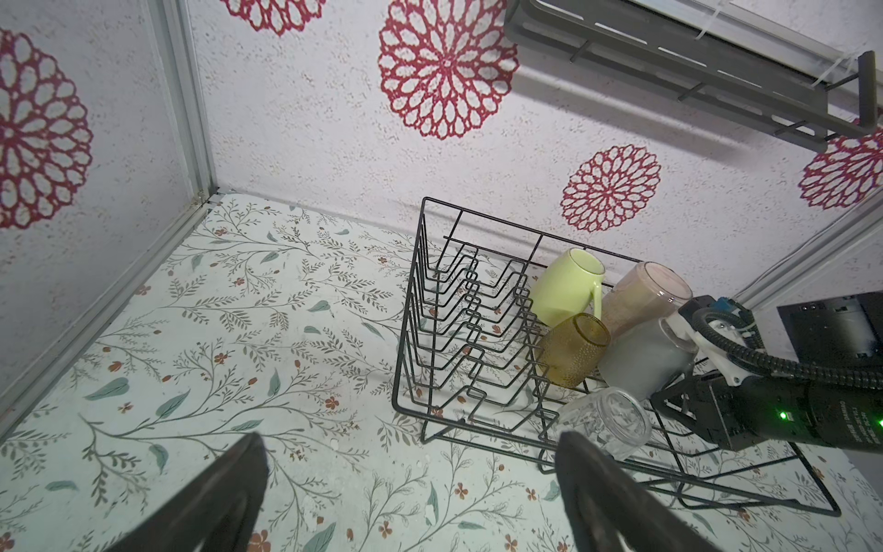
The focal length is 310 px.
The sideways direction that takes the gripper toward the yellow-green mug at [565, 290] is right.
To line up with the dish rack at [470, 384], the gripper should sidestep right.
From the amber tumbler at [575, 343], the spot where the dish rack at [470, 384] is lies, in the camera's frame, 5.2 in left, 2.1 in down and 0.5 in forward.
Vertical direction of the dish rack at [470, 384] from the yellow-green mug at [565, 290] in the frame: down
